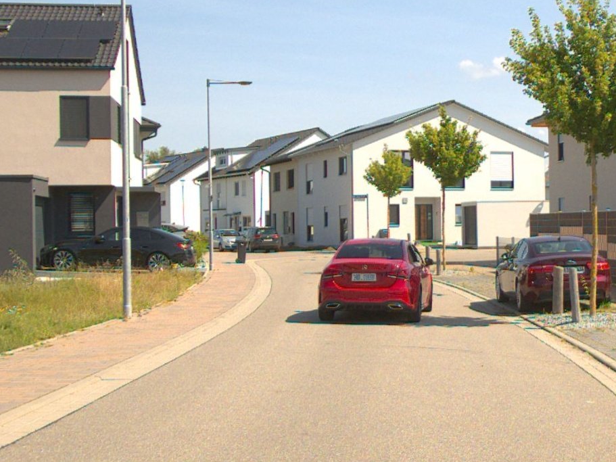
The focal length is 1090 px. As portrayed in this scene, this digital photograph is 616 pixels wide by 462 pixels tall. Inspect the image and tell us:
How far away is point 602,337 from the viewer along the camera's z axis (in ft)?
51.5

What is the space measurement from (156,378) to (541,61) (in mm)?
9729

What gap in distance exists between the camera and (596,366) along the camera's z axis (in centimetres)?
1276

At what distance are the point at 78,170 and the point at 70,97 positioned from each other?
227 cm

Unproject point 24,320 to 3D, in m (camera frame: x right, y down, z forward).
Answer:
(-4.35, 1.32, 17.59)

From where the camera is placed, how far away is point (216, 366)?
12645 millimetres

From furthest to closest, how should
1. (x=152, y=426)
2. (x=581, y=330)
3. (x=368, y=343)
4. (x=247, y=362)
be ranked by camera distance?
(x=581, y=330)
(x=368, y=343)
(x=247, y=362)
(x=152, y=426)

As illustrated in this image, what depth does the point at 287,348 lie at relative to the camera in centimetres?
1481

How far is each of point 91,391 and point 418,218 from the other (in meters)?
56.5

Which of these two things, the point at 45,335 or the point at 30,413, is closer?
the point at 30,413

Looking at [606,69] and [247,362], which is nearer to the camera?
[247,362]

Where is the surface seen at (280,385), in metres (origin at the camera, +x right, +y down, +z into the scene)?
(-0.26, 1.48, 11.12)

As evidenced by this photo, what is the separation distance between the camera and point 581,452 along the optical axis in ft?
25.0

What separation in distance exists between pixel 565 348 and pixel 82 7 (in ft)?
101

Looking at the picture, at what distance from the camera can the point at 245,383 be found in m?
11.2

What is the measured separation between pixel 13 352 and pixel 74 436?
6145 mm

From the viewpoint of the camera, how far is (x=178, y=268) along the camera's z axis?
30.8 m

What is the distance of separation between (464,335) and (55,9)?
28.8 m

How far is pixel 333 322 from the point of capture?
1888 centimetres

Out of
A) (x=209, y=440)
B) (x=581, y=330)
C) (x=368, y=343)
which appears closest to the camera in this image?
(x=209, y=440)

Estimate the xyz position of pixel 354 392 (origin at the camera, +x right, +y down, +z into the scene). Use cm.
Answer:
(45, 148, 1052)

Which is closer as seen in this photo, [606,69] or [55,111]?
[606,69]

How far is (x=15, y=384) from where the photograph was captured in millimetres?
11053
